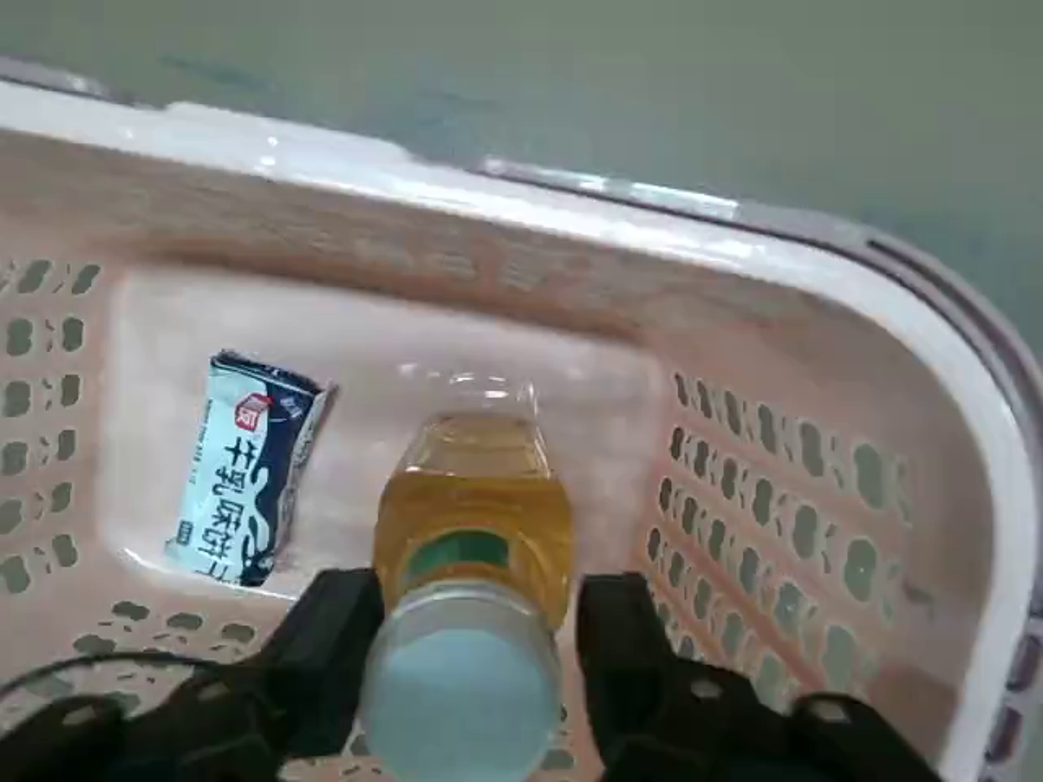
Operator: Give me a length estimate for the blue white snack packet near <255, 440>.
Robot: 89 mm.
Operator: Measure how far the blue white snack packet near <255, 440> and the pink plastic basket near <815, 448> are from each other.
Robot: 202 mm.
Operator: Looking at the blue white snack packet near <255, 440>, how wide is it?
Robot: 40 mm.
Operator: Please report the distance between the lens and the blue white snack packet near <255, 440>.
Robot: 249 mm.
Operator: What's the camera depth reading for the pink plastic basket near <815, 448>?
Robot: 161 mm.
